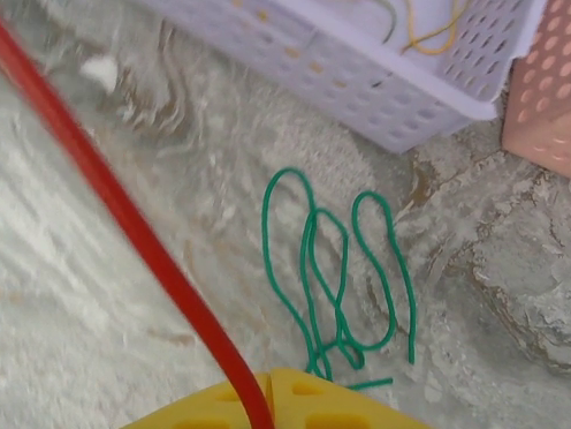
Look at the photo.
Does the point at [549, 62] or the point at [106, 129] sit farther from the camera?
point at [549, 62]

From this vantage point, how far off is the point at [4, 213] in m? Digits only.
0.213

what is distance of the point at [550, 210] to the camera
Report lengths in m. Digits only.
0.308

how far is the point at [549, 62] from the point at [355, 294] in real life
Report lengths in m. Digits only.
0.184

